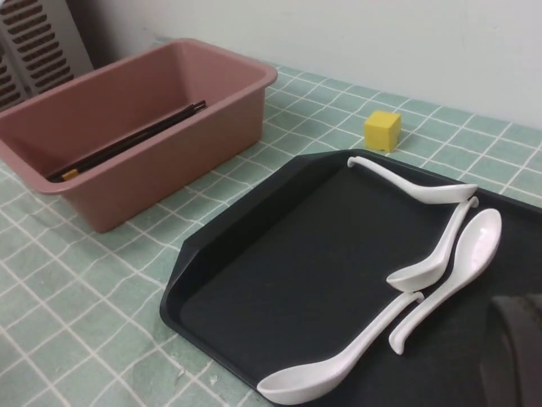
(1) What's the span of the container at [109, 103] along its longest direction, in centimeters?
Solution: 30.1cm
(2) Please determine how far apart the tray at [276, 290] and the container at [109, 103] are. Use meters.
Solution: 0.391m
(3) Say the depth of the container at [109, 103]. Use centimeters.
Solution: 69.0cm
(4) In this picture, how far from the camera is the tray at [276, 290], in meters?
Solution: 0.465m
